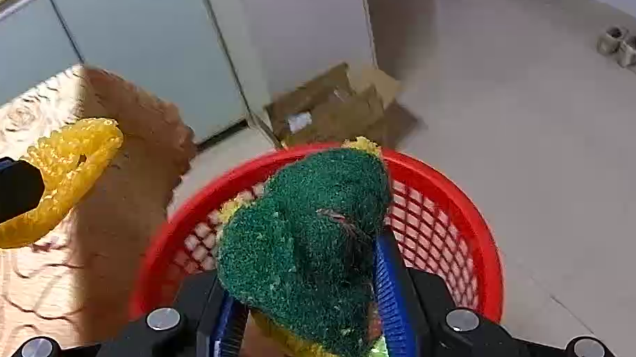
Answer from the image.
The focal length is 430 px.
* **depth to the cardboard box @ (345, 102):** 1023 millimeters
